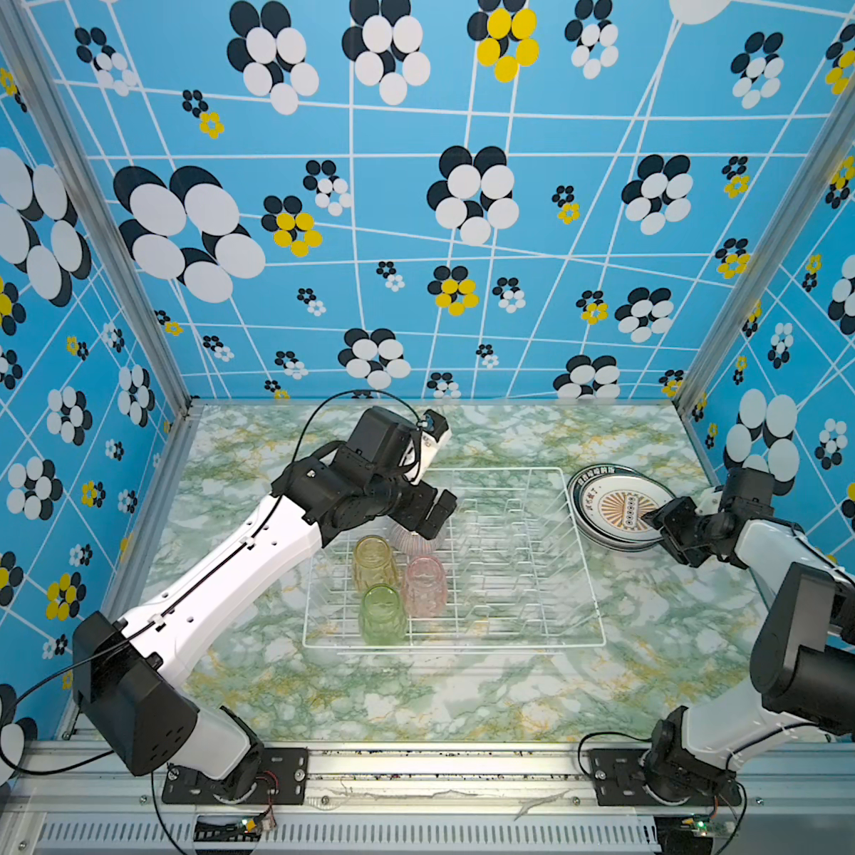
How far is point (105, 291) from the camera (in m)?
0.965
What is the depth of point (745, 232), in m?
0.942
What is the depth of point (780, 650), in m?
0.471
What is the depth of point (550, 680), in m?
0.840
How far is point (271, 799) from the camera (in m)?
0.730
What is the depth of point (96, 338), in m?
0.944
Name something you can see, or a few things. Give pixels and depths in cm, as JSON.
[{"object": "green drinking glass", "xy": [384, 621], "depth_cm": 79.1}, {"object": "yellow drinking glass", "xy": [374, 563], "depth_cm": 84.3}, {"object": "pink drinking glass", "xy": [425, 586], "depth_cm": 82.9}]
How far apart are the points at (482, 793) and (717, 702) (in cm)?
34.4
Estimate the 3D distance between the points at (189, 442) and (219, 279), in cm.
36.5
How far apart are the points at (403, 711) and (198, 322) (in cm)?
84.4
